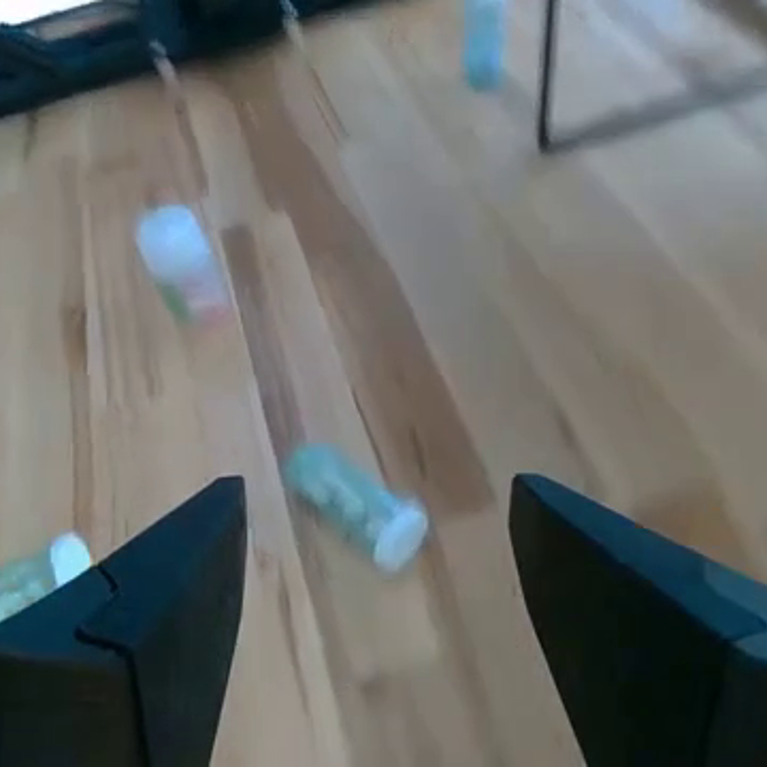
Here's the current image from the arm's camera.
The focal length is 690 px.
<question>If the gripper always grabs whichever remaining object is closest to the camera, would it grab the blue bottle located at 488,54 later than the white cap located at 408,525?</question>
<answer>Yes</answer>
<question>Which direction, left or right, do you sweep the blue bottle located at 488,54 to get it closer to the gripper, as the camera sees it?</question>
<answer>Left</answer>
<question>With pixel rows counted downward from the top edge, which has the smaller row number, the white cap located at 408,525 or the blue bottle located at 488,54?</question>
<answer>The blue bottle</answer>
